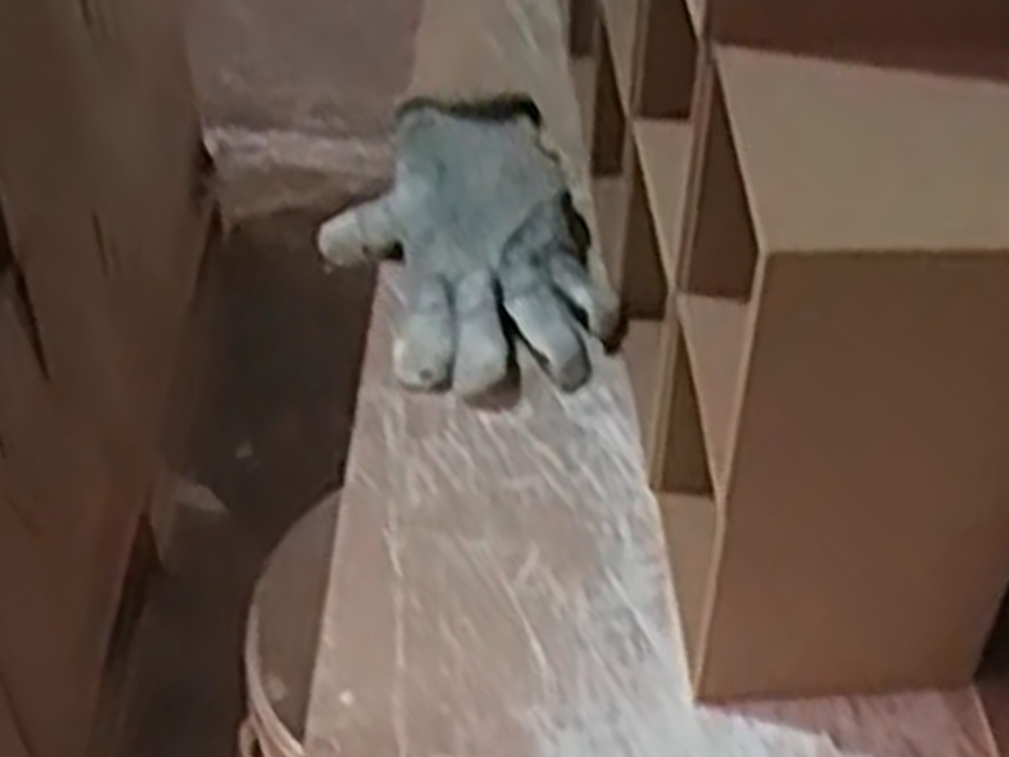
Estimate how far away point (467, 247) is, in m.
0.74
